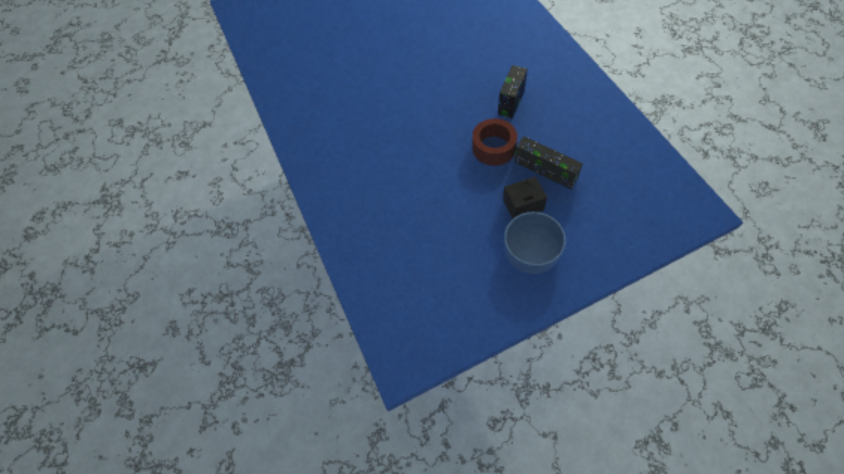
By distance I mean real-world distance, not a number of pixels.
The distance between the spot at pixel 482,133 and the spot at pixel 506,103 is 103 mm.
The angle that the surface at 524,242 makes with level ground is 0°.
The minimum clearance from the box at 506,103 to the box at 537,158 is 111 mm.
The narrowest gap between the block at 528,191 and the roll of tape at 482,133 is 98 mm.
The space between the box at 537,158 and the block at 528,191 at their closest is 49 mm.
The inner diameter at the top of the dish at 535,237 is 125 mm.
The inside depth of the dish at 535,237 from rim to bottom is 48 mm.
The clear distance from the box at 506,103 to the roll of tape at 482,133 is 53 mm.
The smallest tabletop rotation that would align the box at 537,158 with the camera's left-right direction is 34°.
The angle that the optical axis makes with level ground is 61°.
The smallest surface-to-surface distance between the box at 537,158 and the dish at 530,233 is 125 mm.
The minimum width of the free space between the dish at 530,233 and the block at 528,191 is 16 mm.
